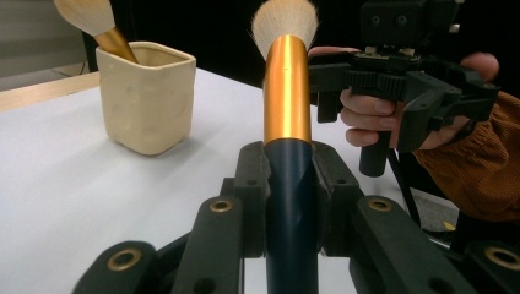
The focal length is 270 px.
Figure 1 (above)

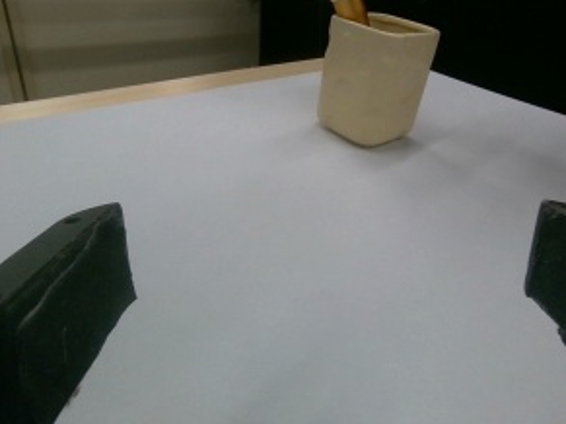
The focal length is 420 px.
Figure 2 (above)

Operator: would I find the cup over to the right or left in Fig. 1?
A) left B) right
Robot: A) left
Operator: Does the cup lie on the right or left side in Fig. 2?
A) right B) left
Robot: A) right
